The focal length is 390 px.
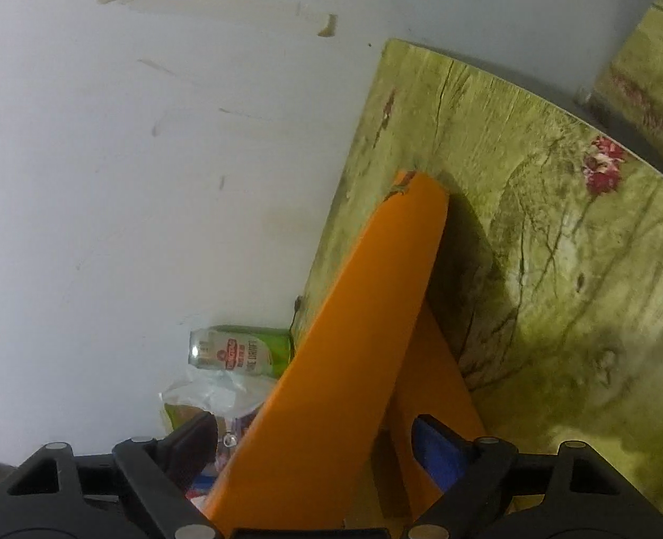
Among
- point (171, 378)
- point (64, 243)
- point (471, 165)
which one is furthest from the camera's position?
point (171, 378)

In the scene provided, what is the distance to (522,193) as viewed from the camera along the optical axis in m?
0.197

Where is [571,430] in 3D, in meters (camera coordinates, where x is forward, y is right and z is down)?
(0.140, 0.107, 0.066)

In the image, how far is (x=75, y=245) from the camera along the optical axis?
0.498 metres

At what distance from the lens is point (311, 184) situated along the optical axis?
0.517 meters

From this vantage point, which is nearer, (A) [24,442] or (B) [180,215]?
(B) [180,215]

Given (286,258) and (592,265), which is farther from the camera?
(286,258)

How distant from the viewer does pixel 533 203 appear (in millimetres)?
188

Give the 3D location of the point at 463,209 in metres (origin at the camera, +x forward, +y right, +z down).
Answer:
(0.250, 0.087, -0.041)

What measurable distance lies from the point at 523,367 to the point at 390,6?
41.4 cm

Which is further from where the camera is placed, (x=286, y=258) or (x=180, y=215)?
(x=286, y=258)

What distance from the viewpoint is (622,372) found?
122mm

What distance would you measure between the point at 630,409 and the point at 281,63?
17.83 inches

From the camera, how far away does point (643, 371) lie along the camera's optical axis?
113 millimetres

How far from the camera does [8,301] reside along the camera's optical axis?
1.708ft

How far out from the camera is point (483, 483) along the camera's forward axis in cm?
6.9

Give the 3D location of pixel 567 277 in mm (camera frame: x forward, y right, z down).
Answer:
(161, 109, 0)

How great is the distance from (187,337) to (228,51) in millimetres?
462

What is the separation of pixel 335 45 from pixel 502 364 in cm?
38.9

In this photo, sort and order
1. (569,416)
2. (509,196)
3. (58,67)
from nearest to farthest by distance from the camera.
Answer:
(569,416), (509,196), (58,67)

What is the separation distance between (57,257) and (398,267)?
1.813 feet

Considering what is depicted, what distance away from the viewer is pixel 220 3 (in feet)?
1.175

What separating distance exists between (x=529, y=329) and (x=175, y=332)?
0.585 metres
